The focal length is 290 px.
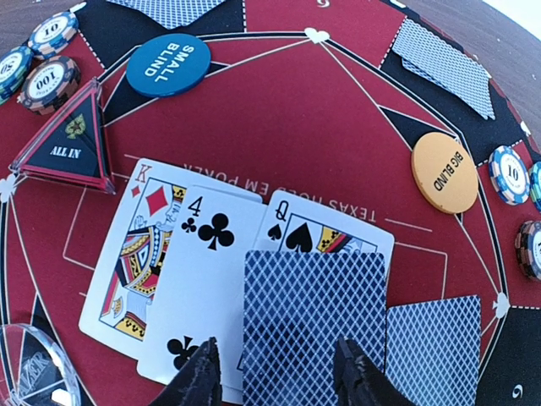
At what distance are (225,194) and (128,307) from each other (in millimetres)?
64

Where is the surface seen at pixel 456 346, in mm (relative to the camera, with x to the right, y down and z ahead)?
(92, 73, 111)

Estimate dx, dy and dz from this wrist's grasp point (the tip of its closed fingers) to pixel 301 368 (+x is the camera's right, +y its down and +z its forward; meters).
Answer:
(0.009, 0.011, 0.007)

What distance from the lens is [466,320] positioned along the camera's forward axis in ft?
0.38

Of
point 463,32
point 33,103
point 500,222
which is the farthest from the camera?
point 463,32

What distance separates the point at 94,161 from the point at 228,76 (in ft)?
0.27

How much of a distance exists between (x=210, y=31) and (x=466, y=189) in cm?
17.9

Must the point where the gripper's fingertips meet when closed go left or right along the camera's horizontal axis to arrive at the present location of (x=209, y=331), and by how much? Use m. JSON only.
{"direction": "left", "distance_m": 0.027}

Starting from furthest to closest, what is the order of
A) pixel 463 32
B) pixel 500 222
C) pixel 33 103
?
pixel 463 32 → pixel 500 222 → pixel 33 103

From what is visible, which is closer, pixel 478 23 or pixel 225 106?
pixel 225 106

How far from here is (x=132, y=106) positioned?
132 mm

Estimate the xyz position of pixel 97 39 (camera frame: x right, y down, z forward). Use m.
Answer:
(-0.118, -0.107, 0.145)

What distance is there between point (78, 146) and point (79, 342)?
0.09 metres

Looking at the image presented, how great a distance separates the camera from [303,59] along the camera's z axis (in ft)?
0.51

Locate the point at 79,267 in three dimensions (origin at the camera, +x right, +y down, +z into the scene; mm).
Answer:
(-87, 30, 106)

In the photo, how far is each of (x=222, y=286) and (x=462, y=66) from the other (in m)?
0.23

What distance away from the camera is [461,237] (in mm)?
134

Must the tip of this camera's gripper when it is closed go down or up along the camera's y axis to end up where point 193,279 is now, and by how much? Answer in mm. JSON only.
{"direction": "up", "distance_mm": 23}

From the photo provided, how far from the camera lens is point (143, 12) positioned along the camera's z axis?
0.15m

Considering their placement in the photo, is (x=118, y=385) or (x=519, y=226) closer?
(x=118, y=385)

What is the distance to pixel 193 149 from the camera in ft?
0.42

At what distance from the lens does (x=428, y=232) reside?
132mm

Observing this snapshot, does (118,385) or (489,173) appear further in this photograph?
(489,173)

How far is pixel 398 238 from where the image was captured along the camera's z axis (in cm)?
12.9

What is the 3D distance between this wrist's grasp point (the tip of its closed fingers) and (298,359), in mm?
14

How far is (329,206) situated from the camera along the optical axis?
0.422 feet
